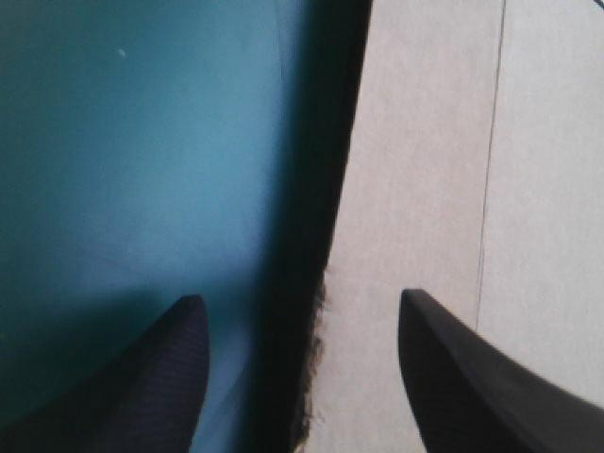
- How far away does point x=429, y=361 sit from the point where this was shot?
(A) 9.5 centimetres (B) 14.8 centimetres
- A
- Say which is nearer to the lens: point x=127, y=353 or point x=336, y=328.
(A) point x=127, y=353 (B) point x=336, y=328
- A
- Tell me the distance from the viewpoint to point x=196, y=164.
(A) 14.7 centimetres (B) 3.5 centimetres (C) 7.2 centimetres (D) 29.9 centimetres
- A
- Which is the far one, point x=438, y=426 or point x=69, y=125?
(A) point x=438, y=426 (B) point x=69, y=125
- B
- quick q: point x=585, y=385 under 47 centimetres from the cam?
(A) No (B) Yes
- B
